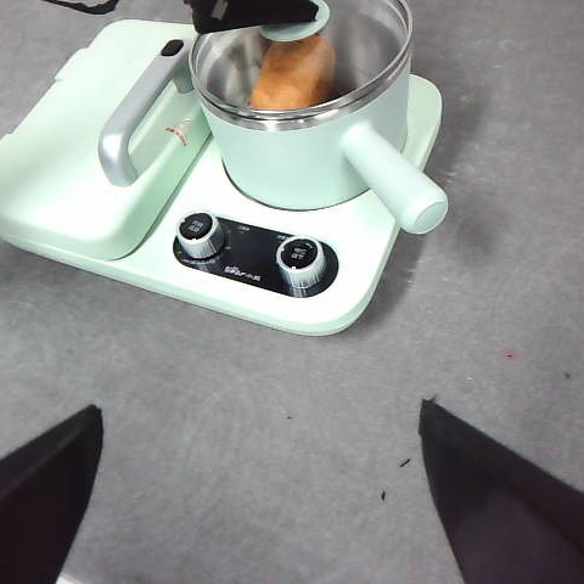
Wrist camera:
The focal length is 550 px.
Is the steamer at pixel column 305, row 151 at a distance of at most 16 cm from the gripper's fingertips, in a straight line? Answer: No
With respect to the steamer at pixel column 305, row 151, what is the relative position of the orange-brown potato at pixel column 293, row 73 along the camera's left/right, up/down and forward/back axes? Give it in cm. Roughly is fine. Answer: Left 1 cm, up 6 cm, forward 2 cm
